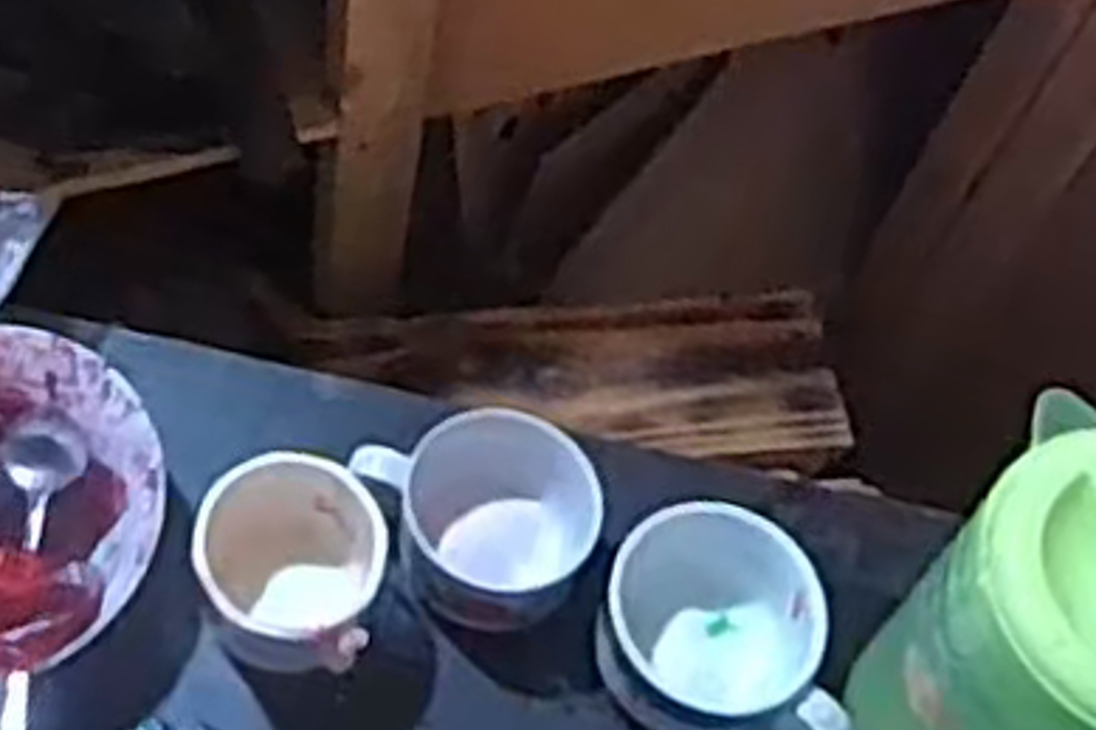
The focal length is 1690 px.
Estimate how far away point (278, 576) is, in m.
0.686
